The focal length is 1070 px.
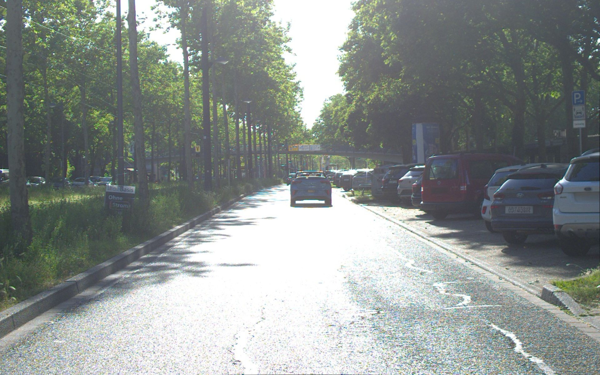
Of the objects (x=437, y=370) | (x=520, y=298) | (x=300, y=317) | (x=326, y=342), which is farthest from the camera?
(x=520, y=298)

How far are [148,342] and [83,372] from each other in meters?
1.41

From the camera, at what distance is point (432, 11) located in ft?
127

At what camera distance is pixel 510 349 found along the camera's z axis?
30.1 feet

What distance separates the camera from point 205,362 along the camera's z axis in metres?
8.50

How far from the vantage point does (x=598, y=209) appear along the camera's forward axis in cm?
1604

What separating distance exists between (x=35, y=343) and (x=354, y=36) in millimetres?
57031

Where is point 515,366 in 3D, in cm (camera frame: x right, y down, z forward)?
(170, 142, 837)

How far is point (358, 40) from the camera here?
6554cm

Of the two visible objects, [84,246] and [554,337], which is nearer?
[554,337]

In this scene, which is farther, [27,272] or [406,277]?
[406,277]

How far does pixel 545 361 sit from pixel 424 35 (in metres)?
31.4

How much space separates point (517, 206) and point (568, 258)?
2255 mm

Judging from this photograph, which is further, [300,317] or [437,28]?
[437,28]

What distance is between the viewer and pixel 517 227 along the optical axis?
1928cm

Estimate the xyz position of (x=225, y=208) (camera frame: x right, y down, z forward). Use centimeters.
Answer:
(-252, 85, 3695)

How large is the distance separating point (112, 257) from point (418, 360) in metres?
9.21

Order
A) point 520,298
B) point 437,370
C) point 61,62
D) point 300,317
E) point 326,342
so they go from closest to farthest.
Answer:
point 437,370
point 326,342
point 300,317
point 520,298
point 61,62

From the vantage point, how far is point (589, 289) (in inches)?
481

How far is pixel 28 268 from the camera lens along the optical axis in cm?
1304

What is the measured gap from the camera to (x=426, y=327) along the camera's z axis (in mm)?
10381

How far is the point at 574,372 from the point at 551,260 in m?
8.79

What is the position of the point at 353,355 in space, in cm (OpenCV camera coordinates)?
(46, 142, 892)
